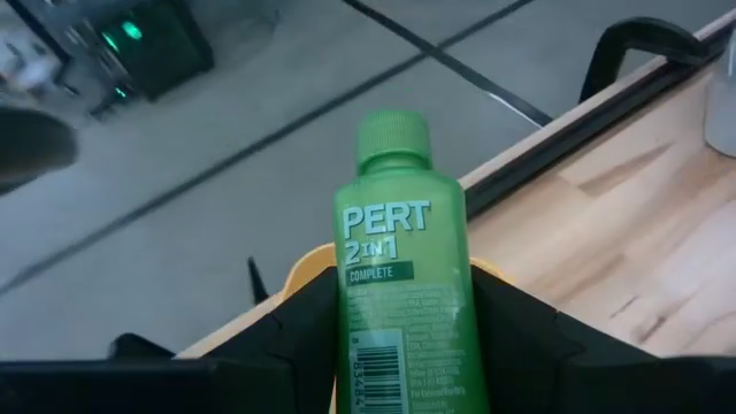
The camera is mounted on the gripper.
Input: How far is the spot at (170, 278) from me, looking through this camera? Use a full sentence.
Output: The spot at (170, 278) lies at roughly 1.516 m from the camera.
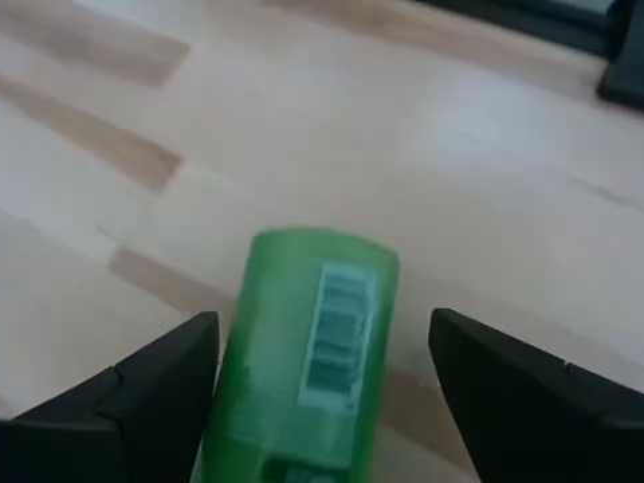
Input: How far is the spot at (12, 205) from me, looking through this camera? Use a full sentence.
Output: The spot at (12, 205) lies at roughly 0.142 m from the camera.
